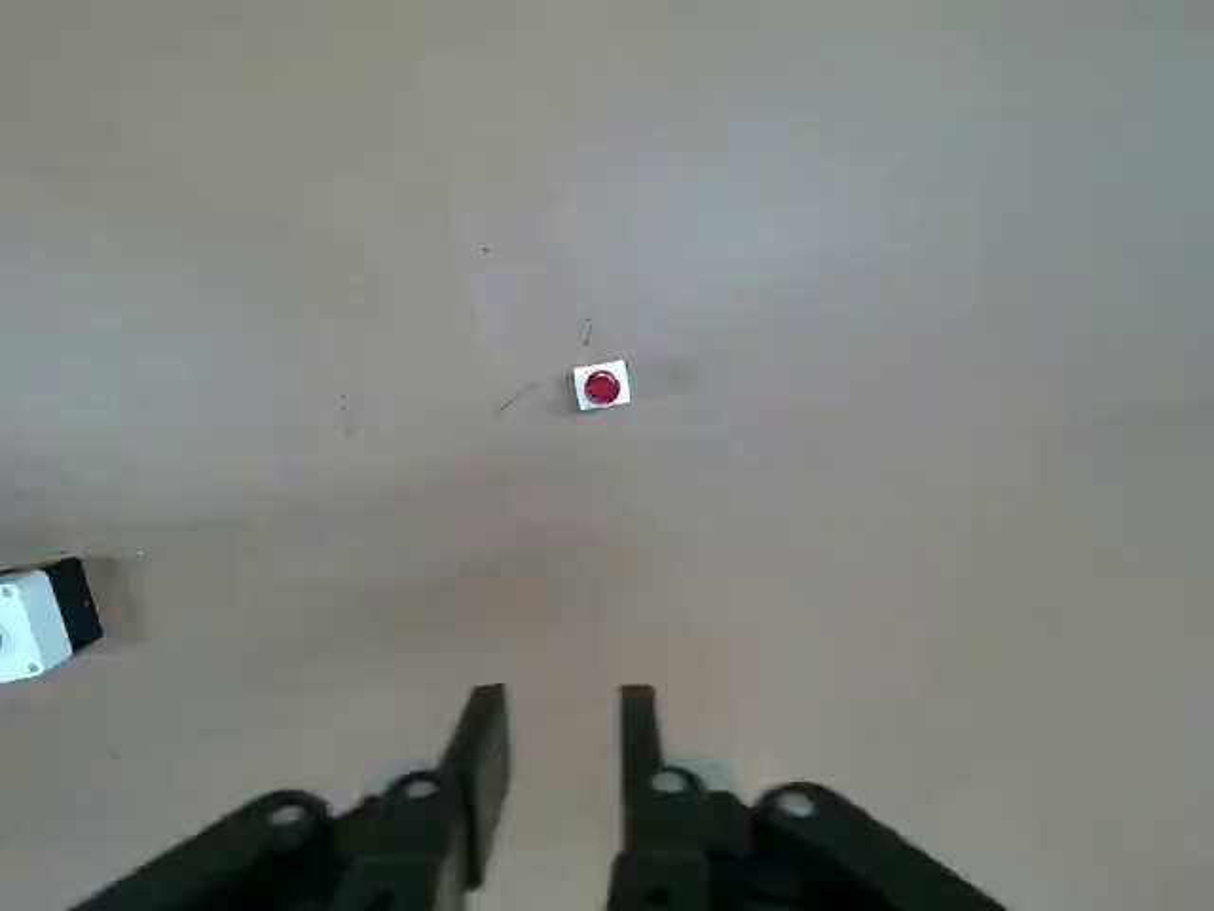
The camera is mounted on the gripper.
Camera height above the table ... 56.8 cm
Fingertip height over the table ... 42.3 cm
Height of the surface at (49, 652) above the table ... 6.2 cm
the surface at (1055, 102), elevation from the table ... 0.0 cm
